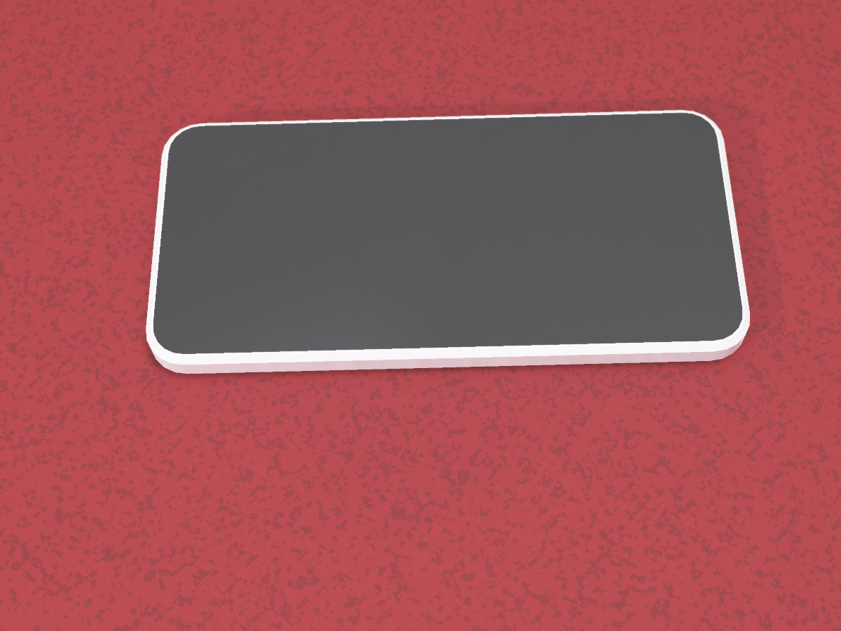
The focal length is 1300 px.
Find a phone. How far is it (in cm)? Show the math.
Location: (446, 243)
Edge pixels: (153, 249), (737, 234)
Apparent span = sqrt((737 - 153)^2 + (249 - 234)^2) = 584 px
Physical span: about 14.1 cm
Depth = focal length * physical span / apparent span = 1300 * 14.1 / 584 = 31.4 cm
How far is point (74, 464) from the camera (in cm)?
29.8
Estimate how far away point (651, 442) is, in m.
0.297
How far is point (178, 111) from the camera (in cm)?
34.4
